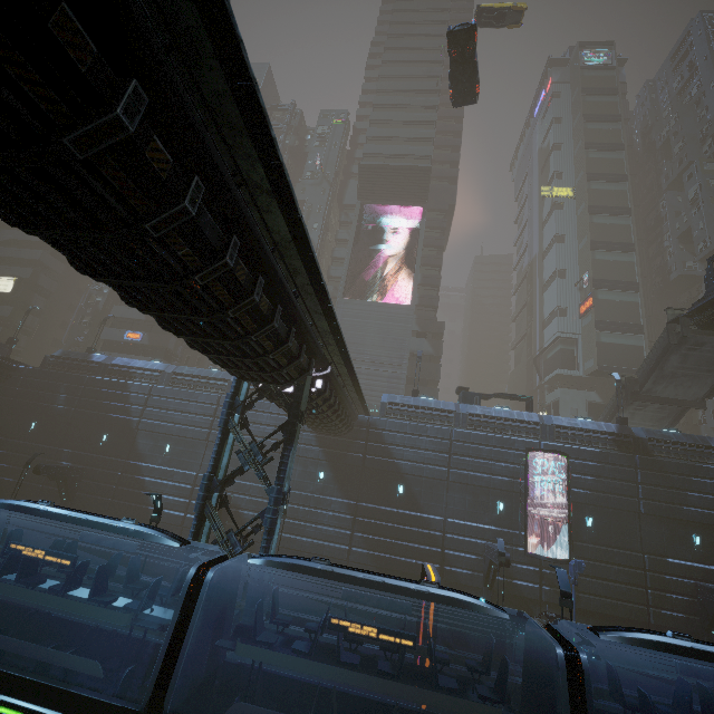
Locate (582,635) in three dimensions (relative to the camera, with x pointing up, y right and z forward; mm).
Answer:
(-14631, 11875, 18766)

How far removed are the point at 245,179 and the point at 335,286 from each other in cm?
4160

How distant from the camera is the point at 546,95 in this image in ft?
216

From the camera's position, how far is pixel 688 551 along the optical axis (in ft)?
72.0

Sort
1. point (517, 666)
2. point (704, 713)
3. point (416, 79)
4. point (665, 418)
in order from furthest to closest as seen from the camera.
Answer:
1. point (416, 79)
2. point (665, 418)
3. point (517, 666)
4. point (704, 713)

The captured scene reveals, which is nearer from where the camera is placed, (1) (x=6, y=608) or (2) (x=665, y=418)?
(1) (x=6, y=608)

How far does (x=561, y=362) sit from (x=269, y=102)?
198 ft

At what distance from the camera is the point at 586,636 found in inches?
736

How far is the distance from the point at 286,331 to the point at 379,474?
1802 centimetres

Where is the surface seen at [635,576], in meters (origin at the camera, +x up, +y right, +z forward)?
(-13.28, 16.86, 21.62)

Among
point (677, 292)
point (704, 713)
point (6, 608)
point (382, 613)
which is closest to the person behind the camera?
point (704, 713)

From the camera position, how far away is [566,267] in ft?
166

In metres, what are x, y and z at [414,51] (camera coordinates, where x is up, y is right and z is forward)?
(44.82, 8.44, 52.44)

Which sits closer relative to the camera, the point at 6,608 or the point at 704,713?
the point at 704,713

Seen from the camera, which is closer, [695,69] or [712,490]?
[712,490]

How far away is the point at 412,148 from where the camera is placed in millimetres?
45812

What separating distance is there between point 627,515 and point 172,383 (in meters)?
34.4

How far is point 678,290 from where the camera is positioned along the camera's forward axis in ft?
178

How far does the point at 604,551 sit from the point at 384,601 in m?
20.0

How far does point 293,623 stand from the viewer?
31.9ft

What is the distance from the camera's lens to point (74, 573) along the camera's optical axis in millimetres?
8977

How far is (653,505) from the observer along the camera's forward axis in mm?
22766

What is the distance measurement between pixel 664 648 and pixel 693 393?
27.8m
